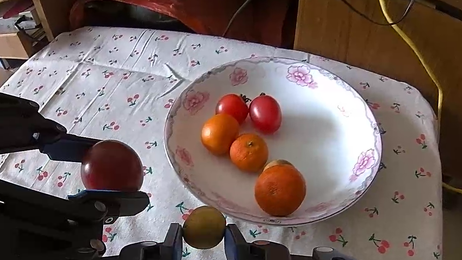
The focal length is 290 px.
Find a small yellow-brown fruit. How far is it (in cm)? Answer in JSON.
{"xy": [204, 227], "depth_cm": 13.9}
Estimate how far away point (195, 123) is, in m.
0.261
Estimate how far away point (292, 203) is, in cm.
17.8
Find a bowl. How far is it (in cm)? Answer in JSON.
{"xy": [340, 84], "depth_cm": 24.8}
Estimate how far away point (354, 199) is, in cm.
17.7
